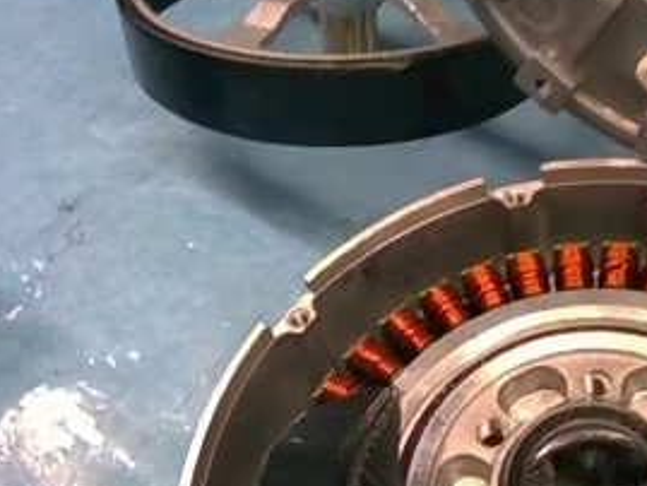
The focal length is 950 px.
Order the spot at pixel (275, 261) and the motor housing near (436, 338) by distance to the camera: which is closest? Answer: the motor housing near (436, 338)
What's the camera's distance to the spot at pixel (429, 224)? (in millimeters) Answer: 130 mm
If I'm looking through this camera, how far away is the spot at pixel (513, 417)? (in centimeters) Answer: 11.5 cm
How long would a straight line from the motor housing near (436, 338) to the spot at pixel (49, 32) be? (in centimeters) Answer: 16.1 cm
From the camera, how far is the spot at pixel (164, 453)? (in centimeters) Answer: 16.2 cm
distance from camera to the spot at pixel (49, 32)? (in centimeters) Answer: 25.1 cm
